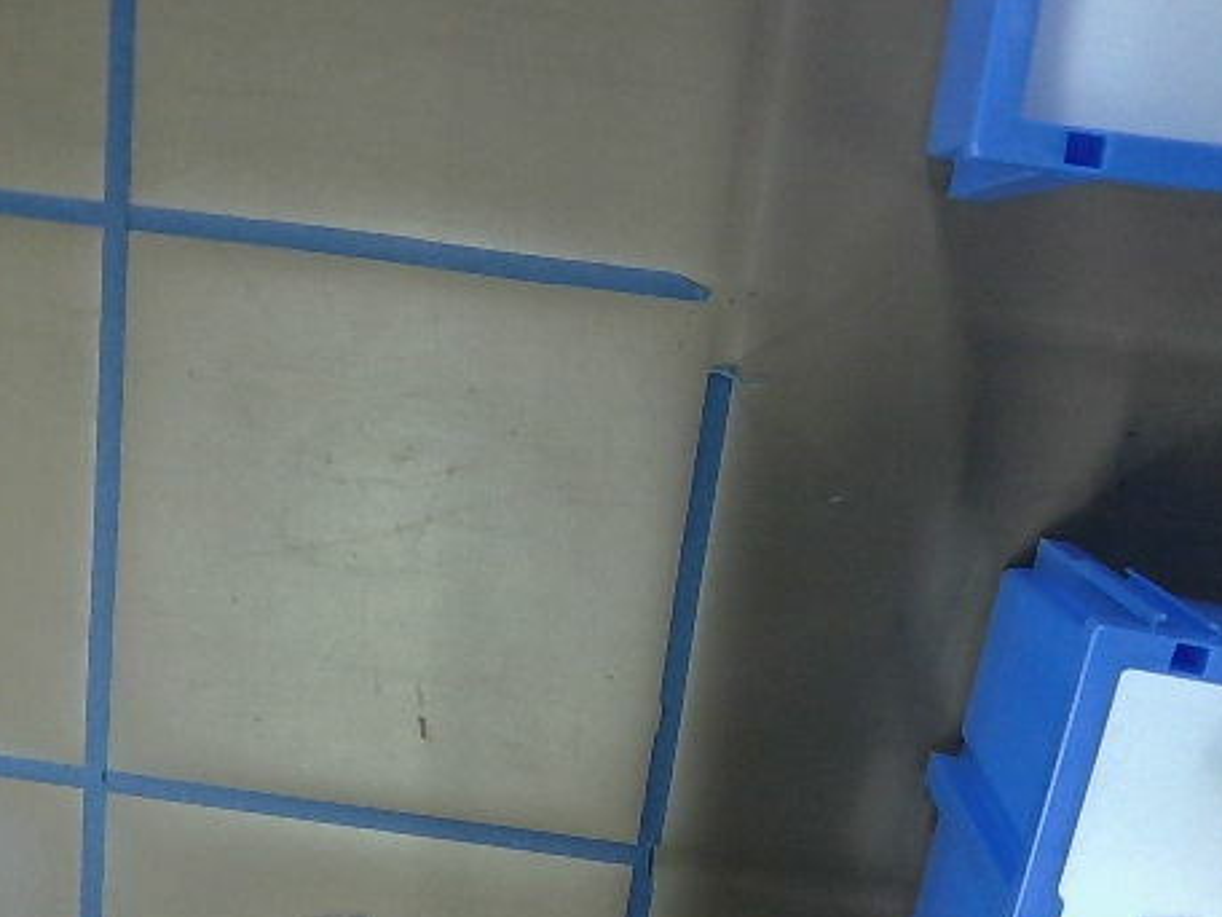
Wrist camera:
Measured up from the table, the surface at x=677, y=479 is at zero inches.
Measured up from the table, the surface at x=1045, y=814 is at five inches.
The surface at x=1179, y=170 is five inches above the table.
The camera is nineteen inches above the table.
